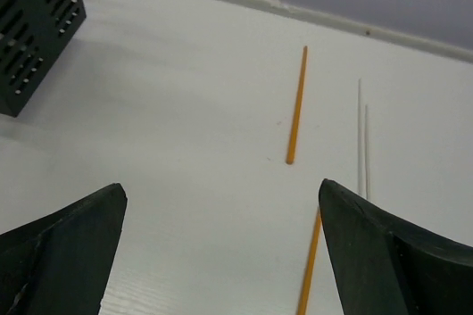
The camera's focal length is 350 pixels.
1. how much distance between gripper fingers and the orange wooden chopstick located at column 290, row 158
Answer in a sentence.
Distance from the claw tips to the orange wooden chopstick located at column 290, row 158 is estimated at 24.2 centimeters.
